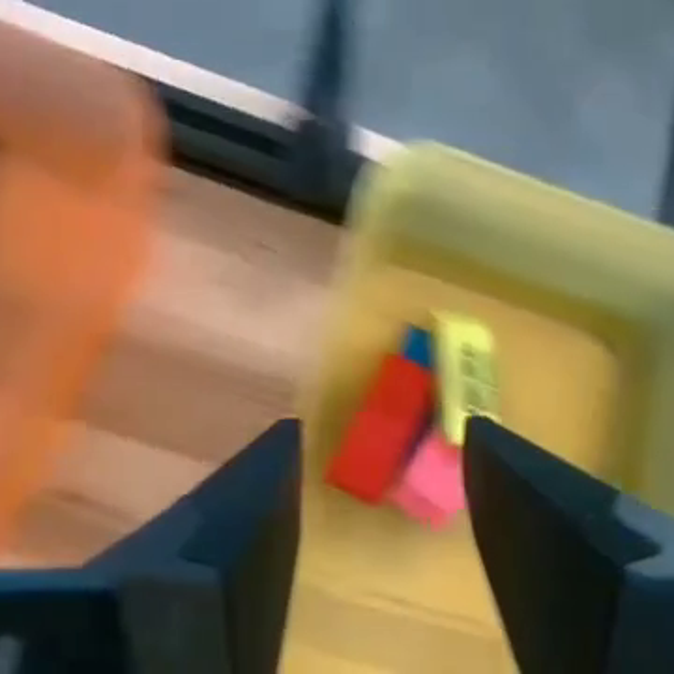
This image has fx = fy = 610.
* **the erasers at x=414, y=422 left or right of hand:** right
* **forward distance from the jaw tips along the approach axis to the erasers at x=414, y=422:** 3.2in
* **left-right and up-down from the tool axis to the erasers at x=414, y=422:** 0.6in right, 1.6in down
